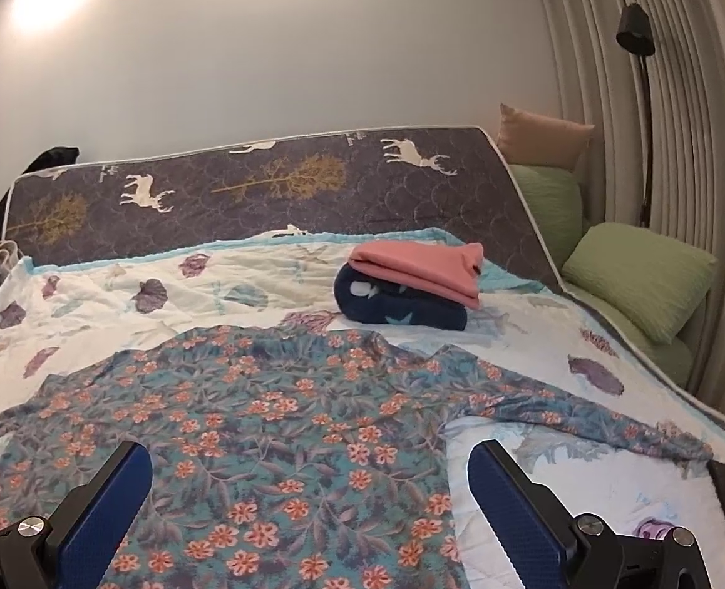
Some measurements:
Question: Work out how far the surface at (x=404, y=37) is from the surface at (x=76, y=201). Give it in cm. A rough figure will do. Leave out the unit.
Answer: 144

Question: For my depth test, please say which of the surface at (x=4, y=420) and the surface at (x=76, y=201) is the farther object.
Answer: surface at (x=76, y=201)

Question: How far off is the surface at (x=321, y=539) from the surface at (x=53, y=204)? Give it in cm. A rough figure will do. Leave out the unit.
Answer: 154

Question: how far away is the surface at (x=404, y=37) from the camera in this shot
Give it in cm. A rough figure will do. Leave out the unit.
Answer: 133

Question: What's the distance to the surface at (x=402, y=86) from the camera position? Give it in cm. A rough figure will do. Leave out the unit.
Answer: 138

Question: Tell me how far into the scene the surface at (x=265, y=303) sits, measured from the camera. Give it in cm. A rough figure will do. Leave out the unit.
Answer: 86

Question: whether the surface at (x=53, y=204) is farther from the viewer than the surface at (x=321, y=539)
(Y/N)
Answer: Y

